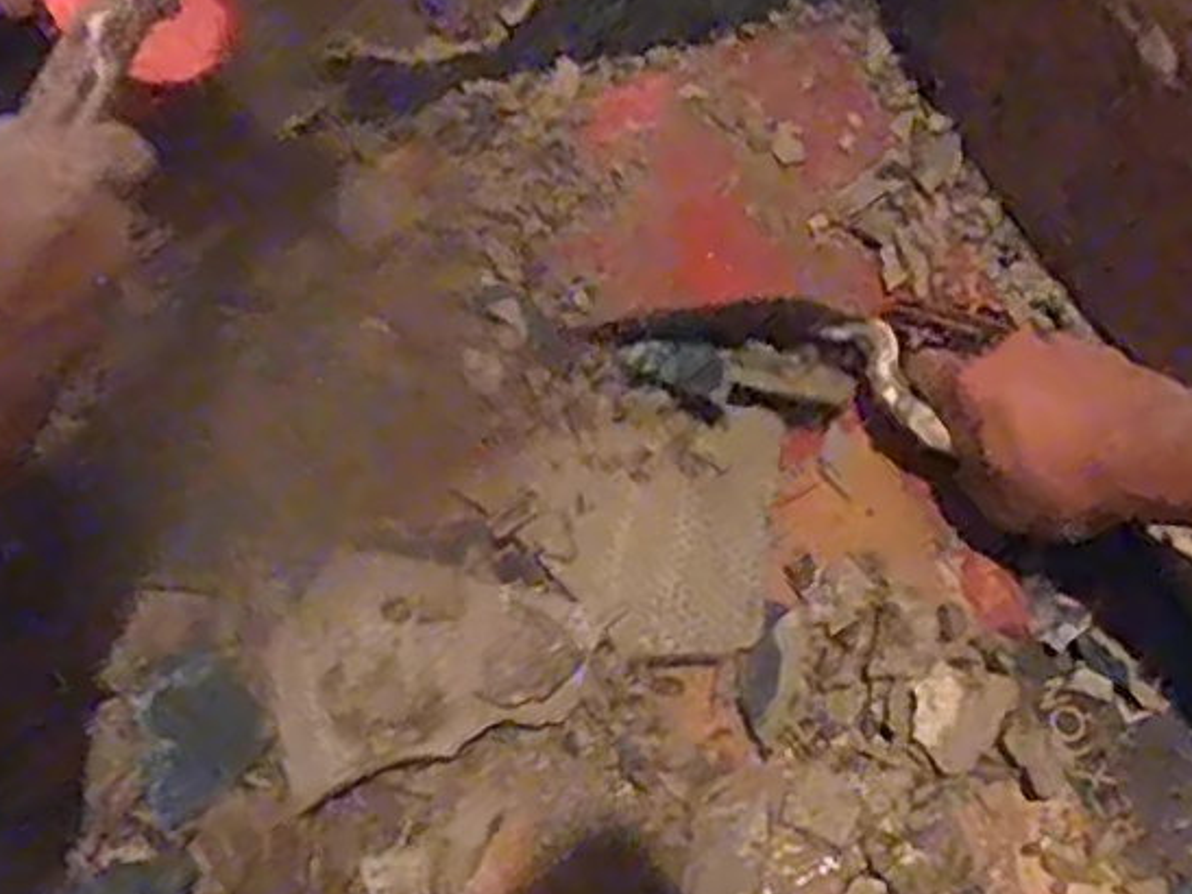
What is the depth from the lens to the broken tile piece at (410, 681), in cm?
54.7
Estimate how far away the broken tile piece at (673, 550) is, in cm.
59.5
